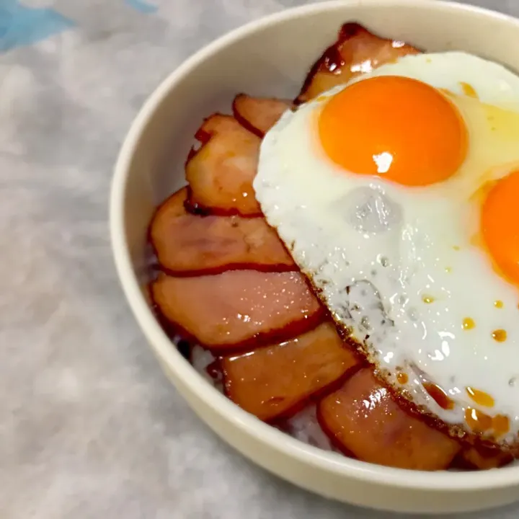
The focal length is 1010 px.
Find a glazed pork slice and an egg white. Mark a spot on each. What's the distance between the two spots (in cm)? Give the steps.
Glazed pork slice: pixel (238, 306), depth ≈ 27.8 cm
Egg white: pixel (450, 277), depth ≈ 27.2 cm
Gap in the image plane ≈ 5.8 cm
Depth gap = 27.8 − 27.2 = 0.6 cm
Total distance = √(gap in the image plane² + depth gap²) = √(5.8² + 0.6²) = 5.8 cm
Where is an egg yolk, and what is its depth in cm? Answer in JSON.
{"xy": [394, 130], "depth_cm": 28.3}
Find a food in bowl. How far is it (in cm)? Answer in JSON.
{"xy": [409, 261], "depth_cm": 27.5}
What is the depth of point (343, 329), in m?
0.27
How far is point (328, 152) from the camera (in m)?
0.29
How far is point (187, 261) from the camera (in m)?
0.29
